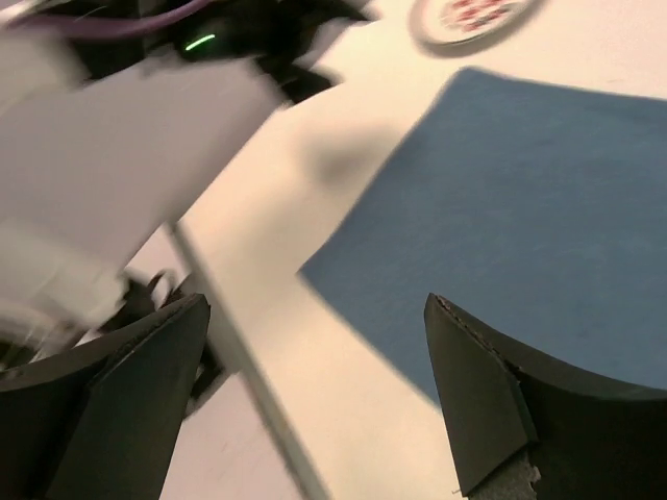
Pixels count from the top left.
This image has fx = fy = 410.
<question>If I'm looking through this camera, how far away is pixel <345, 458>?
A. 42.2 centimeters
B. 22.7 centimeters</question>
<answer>A</answer>
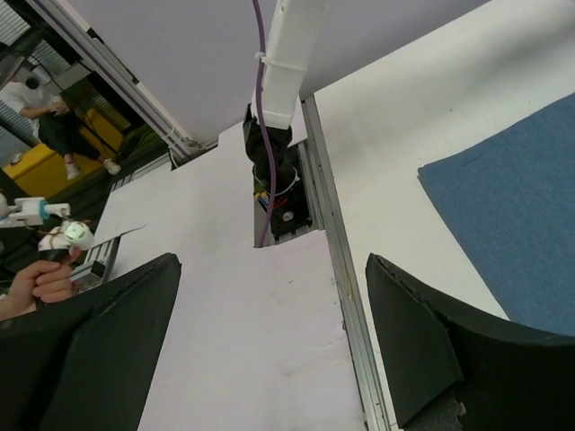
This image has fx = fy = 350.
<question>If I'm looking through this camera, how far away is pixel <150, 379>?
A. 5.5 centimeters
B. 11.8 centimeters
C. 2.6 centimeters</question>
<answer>B</answer>
